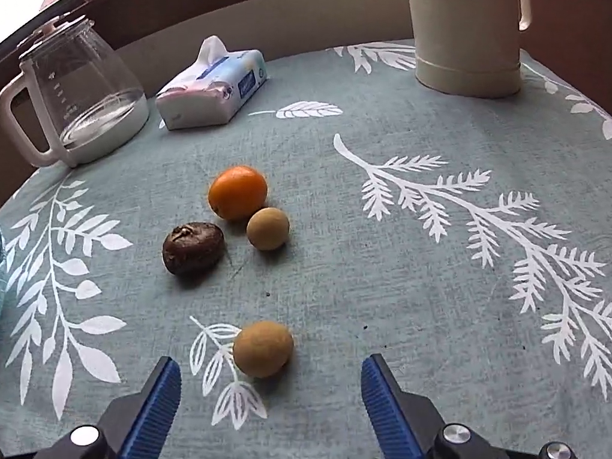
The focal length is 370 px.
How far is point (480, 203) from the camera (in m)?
0.210
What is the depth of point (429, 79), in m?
0.333
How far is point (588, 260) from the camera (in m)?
0.158
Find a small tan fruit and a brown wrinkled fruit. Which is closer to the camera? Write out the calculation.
Small tan fruit: pixel (262, 346), depth ≈ 16.4 cm
Brown wrinkled fruit: pixel (192, 248), depth ≈ 22.8 cm
Compare the depths: 16.4 < 22.8
Answer: small tan fruit
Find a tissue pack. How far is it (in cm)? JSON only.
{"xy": [215, 86], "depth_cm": 36.8}
